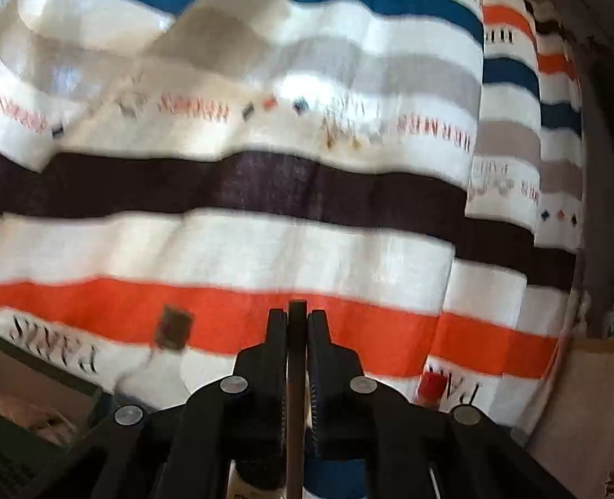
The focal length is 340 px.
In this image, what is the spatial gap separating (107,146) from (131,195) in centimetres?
5.5

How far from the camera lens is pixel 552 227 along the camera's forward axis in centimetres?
40.7

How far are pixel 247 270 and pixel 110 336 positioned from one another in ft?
0.49

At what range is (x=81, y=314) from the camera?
0.28 meters

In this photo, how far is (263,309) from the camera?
0.999 ft

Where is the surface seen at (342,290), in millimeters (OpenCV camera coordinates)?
(34, 40, 326)

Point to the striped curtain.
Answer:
(239, 171)

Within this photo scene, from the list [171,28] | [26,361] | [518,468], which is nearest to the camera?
[518,468]

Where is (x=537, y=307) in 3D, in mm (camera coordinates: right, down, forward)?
(321, 85, 389)

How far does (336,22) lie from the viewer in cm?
32.5

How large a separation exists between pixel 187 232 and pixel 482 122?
41.5 centimetres

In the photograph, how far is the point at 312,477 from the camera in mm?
281

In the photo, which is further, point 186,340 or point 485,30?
point 485,30

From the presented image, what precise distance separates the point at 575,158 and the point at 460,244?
275 mm

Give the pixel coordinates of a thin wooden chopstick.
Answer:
[294, 468]

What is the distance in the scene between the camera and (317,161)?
0.32 m

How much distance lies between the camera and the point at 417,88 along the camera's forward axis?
0.32 m

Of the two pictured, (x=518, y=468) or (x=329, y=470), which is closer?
(x=518, y=468)

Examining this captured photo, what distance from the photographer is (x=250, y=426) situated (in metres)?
0.07
